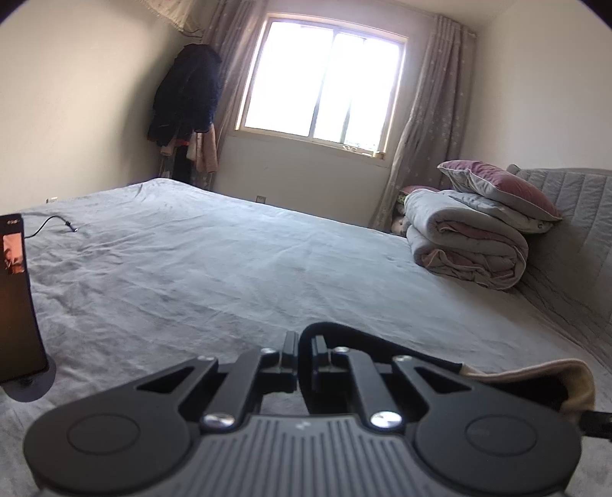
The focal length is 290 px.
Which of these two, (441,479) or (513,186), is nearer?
(441,479)

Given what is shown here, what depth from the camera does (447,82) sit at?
74.90 inches

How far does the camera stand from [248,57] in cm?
203.3

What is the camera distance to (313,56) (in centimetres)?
211.8

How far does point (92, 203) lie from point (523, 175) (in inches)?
81.12

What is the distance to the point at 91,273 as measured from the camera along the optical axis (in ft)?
1.452

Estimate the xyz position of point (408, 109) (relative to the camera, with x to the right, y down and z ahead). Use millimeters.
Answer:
(931, -1406, 2099)

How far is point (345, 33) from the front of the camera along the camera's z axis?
6.561 ft

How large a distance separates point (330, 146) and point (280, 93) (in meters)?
0.707

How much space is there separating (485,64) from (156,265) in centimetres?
284.7

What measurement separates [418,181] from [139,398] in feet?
8.352

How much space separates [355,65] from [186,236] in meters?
2.400

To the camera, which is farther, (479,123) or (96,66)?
(479,123)

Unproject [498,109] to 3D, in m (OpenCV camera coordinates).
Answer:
(1.457, -1.194, 1.502)

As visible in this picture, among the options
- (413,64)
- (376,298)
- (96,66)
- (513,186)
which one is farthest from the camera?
(413,64)

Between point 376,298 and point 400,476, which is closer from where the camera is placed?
point 400,476

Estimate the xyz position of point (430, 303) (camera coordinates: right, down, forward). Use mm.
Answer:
(331, 88, 687)

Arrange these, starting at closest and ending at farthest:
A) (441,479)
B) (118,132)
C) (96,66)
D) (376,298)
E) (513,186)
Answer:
1. (441,479)
2. (376,298)
3. (513,186)
4. (96,66)
5. (118,132)

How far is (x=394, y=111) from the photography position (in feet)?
7.018

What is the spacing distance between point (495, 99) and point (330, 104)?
1.454 meters

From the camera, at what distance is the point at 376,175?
2.367 metres

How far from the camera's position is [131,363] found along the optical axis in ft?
0.945

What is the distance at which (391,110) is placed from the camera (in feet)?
7.162
